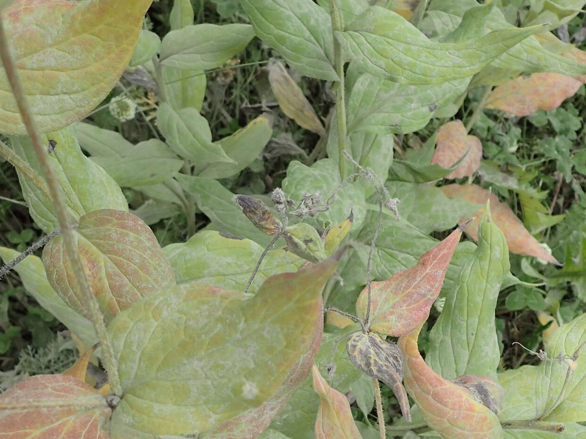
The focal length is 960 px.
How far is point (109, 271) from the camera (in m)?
0.376
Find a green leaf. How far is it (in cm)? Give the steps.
Position in the image: (211, 350)
Edges: (116, 412), (334, 266)
Size in the image = √((334 − 116)² + (412 − 266)²) = 262 px
True size ≈ 8.4 cm
Depth = focal length × true size / size in the image = 960 × 8.4 / 262 = 30.8 cm
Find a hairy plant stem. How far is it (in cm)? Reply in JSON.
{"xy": [55, 199], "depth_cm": 28.8}
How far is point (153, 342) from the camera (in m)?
0.319
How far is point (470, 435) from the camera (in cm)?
42.6
